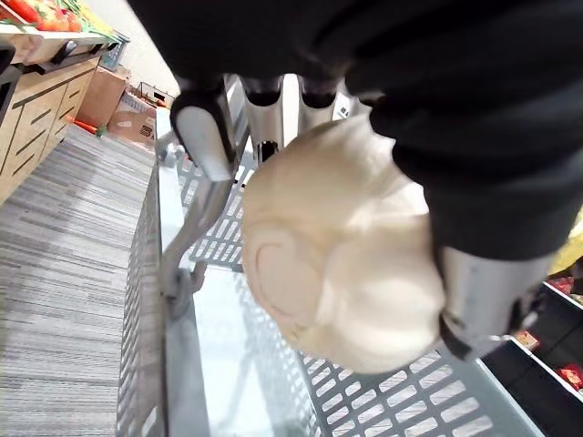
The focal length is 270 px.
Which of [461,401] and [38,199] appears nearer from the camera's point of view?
[461,401]

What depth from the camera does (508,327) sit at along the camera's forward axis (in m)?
0.072

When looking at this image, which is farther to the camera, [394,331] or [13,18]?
[13,18]

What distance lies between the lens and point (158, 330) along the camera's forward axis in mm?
135

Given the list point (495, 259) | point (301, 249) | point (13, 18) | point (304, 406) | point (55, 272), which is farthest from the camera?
point (55, 272)

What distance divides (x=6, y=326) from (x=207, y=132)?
1.010m

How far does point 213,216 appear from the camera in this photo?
12.9cm

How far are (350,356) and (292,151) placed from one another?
66 millimetres

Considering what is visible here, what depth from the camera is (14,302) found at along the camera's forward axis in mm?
769

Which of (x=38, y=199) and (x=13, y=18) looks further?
(x=38, y=199)

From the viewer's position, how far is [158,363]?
124 mm

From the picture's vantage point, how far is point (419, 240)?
0.242 ft

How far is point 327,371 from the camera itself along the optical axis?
298 millimetres

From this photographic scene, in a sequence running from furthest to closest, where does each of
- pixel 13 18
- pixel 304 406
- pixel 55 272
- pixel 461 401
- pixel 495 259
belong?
pixel 55 272
pixel 13 18
pixel 304 406
pixel 461 401
pixel 495 259

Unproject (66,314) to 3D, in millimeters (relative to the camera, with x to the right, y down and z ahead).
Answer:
(-702, 265, 833)

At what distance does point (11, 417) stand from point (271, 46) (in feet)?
3.089

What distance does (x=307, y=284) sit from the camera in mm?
83

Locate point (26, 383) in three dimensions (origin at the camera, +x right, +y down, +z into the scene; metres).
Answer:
(-0.659, 0.379, 0.655)

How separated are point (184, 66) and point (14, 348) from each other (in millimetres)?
993

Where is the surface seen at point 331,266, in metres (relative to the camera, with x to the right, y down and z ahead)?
(0.009, 0.011, 0.079)

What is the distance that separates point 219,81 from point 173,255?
0.312 ft

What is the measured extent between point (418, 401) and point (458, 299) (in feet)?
0.637

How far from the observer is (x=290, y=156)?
0.293ft
